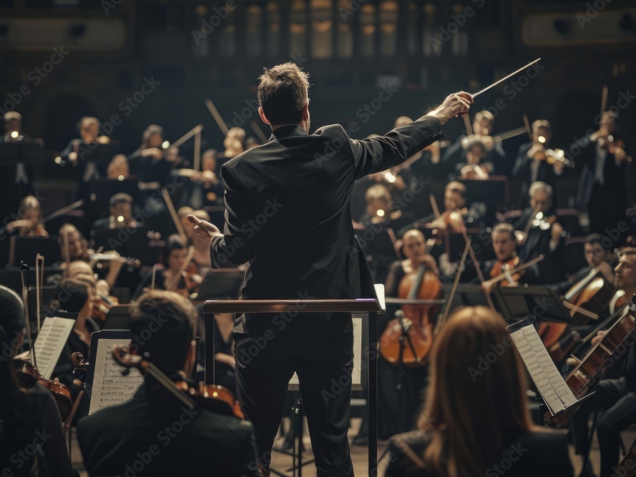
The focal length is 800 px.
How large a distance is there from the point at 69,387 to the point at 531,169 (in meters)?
6.04

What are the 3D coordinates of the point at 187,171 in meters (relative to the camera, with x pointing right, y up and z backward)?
(-1.43, 0.73, -8.75)

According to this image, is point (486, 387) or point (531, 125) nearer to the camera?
point (486, 387)

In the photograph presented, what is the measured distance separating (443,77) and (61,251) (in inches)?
271

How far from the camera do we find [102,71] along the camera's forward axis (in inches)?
482

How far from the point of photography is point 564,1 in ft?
37.2

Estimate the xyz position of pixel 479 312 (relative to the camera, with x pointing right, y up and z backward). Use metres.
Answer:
(0.34, -0.16, -1.72)

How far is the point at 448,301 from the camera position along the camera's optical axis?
19.2 feet

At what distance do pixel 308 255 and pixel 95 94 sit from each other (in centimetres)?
1082

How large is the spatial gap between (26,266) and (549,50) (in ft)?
32.1

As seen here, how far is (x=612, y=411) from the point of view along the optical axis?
13.6 ft

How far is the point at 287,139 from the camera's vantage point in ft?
7.60

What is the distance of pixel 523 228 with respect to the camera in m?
7.77

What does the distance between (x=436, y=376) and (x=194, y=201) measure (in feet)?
23.2

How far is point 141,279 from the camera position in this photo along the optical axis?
23.0 ft

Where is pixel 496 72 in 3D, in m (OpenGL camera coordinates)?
(2.61, 2.43, -11.81)

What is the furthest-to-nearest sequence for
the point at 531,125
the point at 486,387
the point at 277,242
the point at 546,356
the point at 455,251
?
the point at 531,125 → the point at 455,251 → the point at 546,356 → the point at 277,242 → the point at 486,387

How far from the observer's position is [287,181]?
225cm

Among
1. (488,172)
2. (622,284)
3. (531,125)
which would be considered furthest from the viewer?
(531,125)

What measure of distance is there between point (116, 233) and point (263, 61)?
5570 mm

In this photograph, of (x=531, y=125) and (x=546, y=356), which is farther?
(x=531, y=125)

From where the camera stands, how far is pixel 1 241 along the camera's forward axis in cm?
785

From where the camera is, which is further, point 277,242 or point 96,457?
point 277,242
